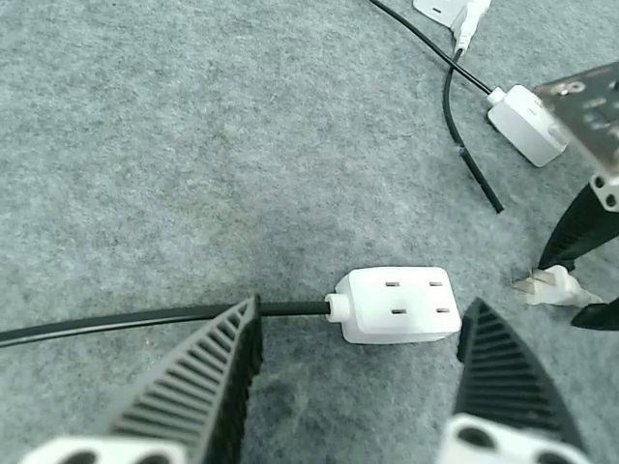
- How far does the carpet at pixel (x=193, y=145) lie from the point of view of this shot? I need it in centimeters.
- 20.7 cm
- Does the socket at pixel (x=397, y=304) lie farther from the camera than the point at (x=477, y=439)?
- Yes
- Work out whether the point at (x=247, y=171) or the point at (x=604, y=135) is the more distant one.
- The point at (x=247, y=171)
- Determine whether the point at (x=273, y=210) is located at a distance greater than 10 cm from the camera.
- Yes
